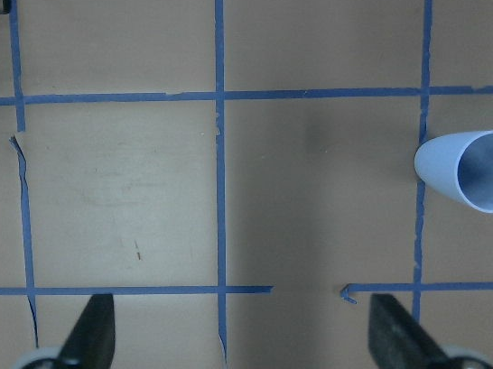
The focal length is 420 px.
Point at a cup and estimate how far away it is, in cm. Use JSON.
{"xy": [453, 163], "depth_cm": 39.5}
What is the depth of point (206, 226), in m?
0.513
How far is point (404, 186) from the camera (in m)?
0.502
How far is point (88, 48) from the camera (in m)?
0.493
